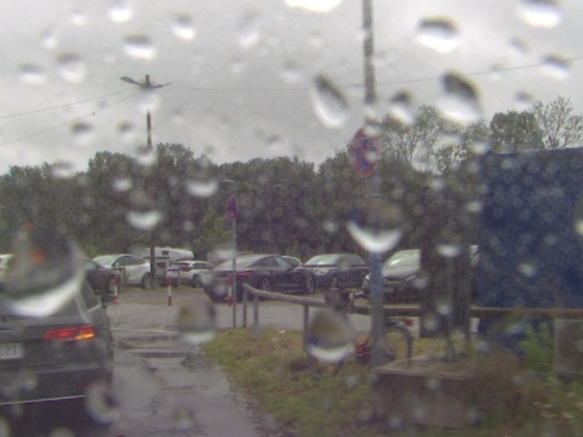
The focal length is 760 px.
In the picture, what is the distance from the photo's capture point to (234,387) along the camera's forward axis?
8.96 meters

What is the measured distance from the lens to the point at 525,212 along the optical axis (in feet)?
27.2

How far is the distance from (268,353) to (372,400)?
14.8ft

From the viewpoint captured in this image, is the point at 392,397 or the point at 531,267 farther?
the point at 531,267

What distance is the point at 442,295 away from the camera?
6.63 m

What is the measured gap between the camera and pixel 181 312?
19.1 m

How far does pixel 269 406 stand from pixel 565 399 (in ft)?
8.89

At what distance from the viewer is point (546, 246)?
813 centimetres

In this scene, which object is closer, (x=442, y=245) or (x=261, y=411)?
(x=442, y=245)

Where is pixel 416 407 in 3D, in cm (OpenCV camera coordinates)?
(97, 141, 584)

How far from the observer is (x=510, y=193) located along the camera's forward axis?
837 centimetres

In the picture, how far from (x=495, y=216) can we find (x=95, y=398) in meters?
4.66

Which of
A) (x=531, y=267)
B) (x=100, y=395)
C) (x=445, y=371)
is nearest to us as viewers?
(x=445, y=371)

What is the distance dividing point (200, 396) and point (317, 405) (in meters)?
1.87

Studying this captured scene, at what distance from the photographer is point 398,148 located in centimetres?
644

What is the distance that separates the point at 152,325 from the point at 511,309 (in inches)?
382

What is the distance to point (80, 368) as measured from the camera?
6312 mm

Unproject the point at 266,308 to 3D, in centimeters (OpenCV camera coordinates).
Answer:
(-65, 229, 2009)

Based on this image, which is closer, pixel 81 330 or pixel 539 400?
pixel 539 400

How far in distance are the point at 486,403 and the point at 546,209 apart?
120 inches

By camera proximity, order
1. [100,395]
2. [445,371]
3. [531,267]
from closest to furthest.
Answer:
[445,371]
[100,395]
[531,267]

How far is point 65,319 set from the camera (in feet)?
20.9

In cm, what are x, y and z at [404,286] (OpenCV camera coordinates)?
(303, 177, 2057)
